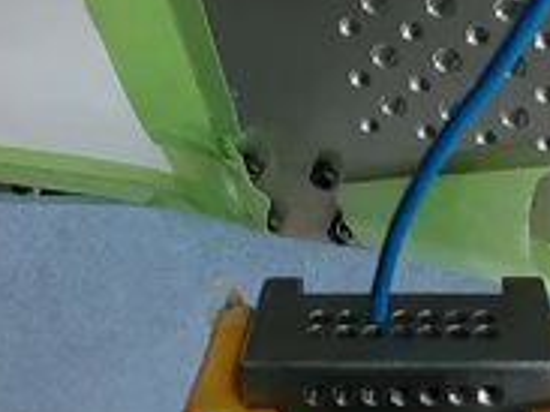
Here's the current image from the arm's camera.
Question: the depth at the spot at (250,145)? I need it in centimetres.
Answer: Looks like 33.9cm.

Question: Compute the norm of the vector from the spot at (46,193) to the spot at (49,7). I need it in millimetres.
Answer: I'd say 123mm.

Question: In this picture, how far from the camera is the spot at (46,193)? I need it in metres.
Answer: Roughly 0.428m from the viewpoint.

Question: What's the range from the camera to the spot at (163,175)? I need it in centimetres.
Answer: The depth is 38.5cm.

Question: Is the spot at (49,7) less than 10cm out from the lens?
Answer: no

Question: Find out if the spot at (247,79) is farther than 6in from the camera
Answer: yes

